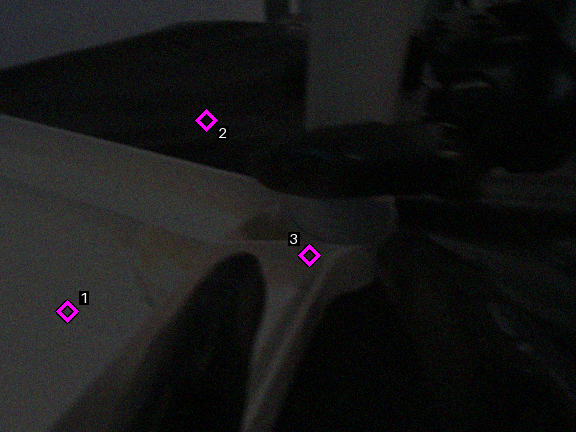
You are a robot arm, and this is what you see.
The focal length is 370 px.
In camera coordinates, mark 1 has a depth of 6.6 inches.
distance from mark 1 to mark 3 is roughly 4.5 inches
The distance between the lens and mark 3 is 6.6 inches.
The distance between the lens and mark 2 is 12.7 inches.
